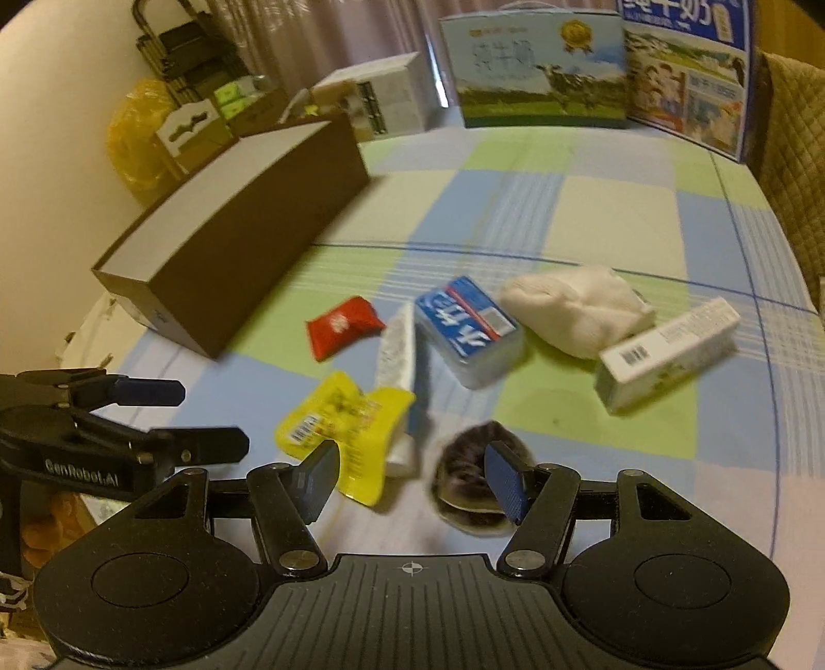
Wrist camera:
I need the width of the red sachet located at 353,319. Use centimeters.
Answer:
About 3.5 cm
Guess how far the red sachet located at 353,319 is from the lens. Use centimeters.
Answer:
About 33.0 cm
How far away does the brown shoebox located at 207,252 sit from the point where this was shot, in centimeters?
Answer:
About 33.4 cm
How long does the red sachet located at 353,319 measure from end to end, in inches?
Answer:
About 2.6 in
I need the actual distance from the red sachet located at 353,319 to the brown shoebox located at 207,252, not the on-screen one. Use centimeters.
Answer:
About 16.7 cm
